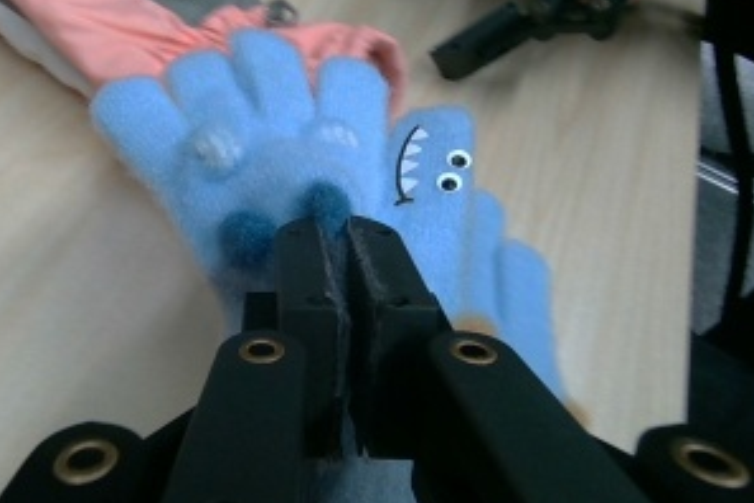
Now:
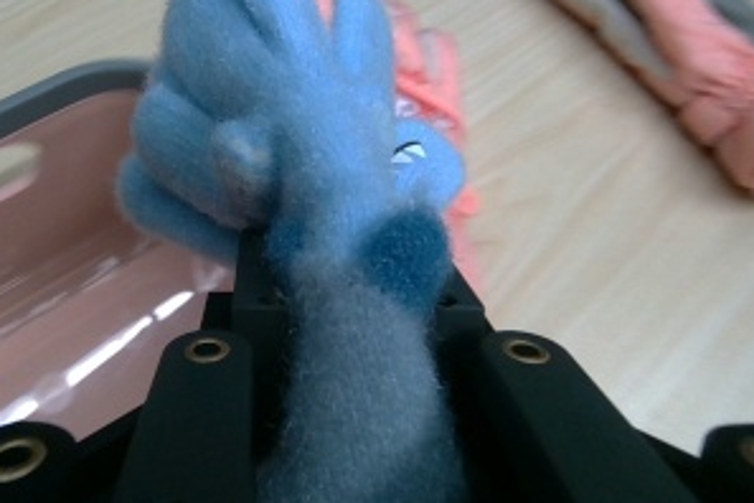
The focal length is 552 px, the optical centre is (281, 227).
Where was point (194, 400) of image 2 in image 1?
on the gripper
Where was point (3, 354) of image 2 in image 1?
out of view
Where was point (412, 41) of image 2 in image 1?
out of view
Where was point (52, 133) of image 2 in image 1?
out of view
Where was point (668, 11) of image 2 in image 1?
[38, 0]
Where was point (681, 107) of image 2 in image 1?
hidden
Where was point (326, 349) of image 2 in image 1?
moved
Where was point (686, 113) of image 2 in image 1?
hidden
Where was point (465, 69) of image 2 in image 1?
out of view
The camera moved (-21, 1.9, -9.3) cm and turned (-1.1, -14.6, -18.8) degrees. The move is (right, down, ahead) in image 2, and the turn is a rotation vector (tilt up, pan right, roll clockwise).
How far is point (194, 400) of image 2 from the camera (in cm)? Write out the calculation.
In image 1: it moves with the camera, so can't triangulate
Estimated depth ≈ 6.2 cm
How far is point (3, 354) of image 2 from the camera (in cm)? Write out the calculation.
In image 1: out of view, so can't triangulate
Estimated depth ≈ 21.9 cm
